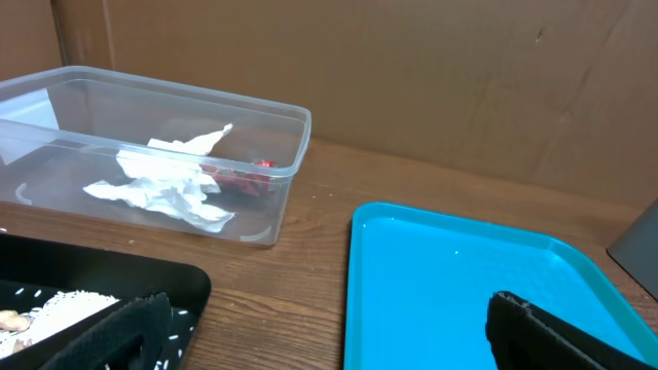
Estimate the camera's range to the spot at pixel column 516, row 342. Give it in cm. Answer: 8.2
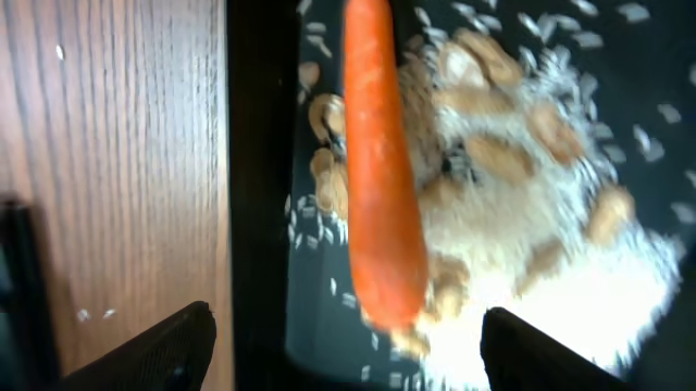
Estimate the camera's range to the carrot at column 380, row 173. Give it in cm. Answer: 12.6
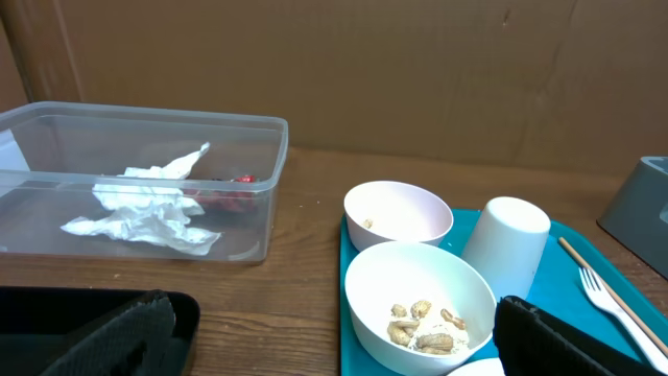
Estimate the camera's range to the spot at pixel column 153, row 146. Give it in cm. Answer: 44.4
